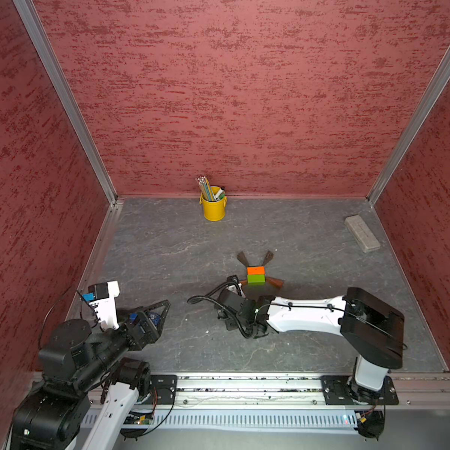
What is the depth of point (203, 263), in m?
1.02
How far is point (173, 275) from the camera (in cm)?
98.9
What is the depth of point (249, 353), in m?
0.82
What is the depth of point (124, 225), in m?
1.14
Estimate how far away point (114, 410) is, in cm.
59.5
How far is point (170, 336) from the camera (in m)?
0.85
